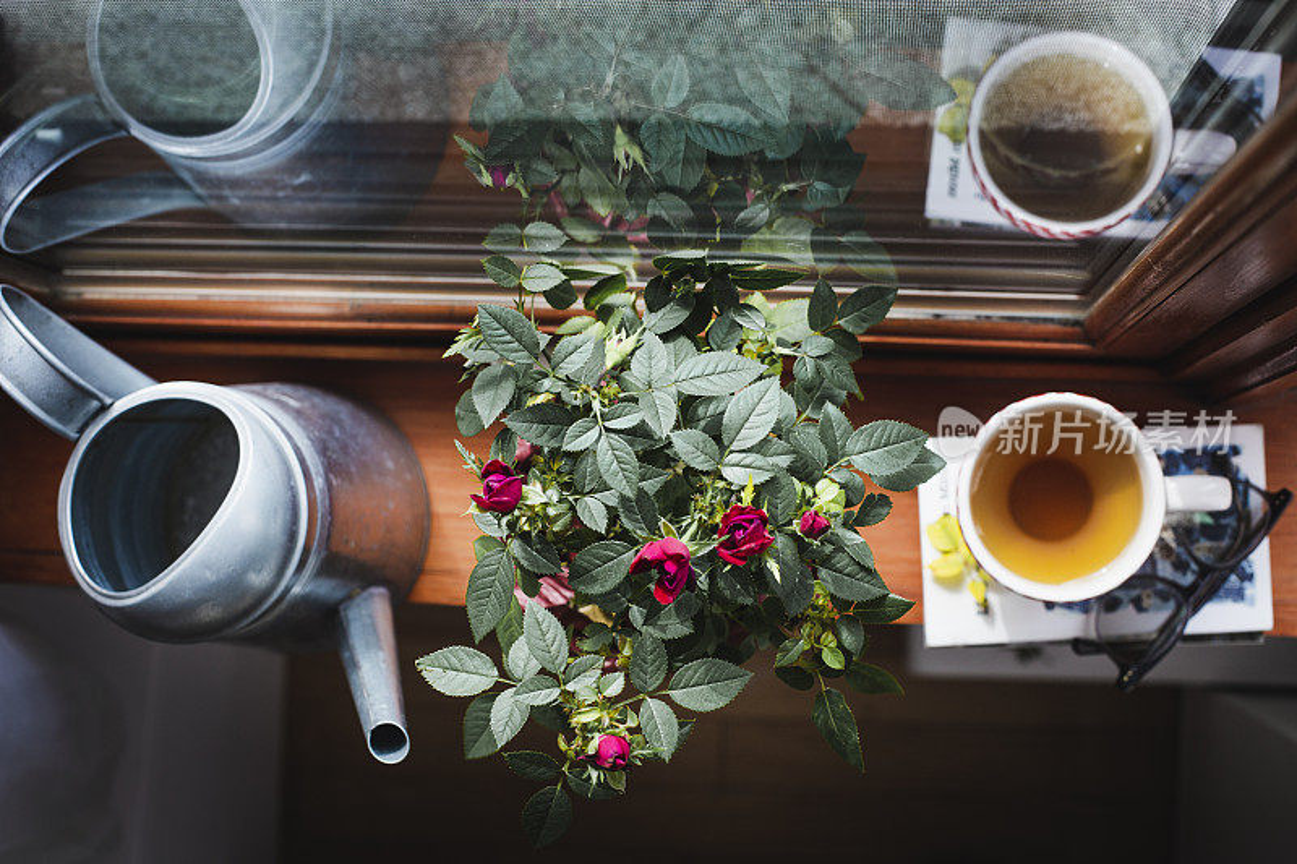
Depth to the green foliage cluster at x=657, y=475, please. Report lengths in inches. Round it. Approximately 18 inches.
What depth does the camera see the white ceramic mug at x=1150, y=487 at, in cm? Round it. It's roughly 52 centimetres from the lens.
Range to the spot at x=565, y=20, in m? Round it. Estimated at 0.47 metres.
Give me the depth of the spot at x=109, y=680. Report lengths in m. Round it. Close to 0.66 metres.
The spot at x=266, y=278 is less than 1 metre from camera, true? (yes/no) Yes
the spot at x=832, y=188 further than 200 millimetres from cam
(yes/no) Yes
